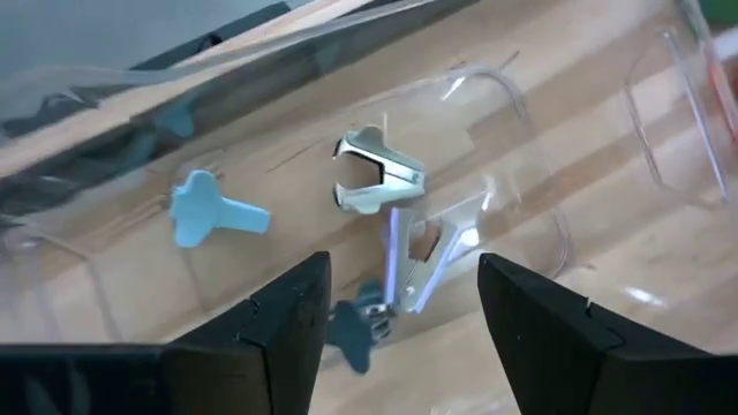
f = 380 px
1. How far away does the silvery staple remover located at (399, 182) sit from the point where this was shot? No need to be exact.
0.22 metres.
